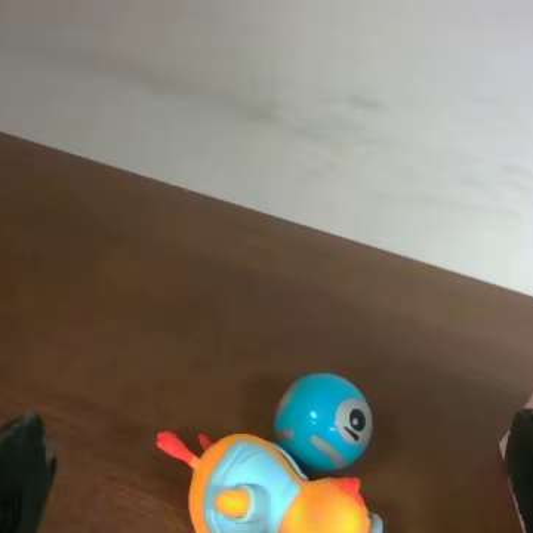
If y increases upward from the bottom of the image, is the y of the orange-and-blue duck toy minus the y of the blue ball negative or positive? Negative
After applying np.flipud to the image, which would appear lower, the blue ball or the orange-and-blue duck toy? The blue ball
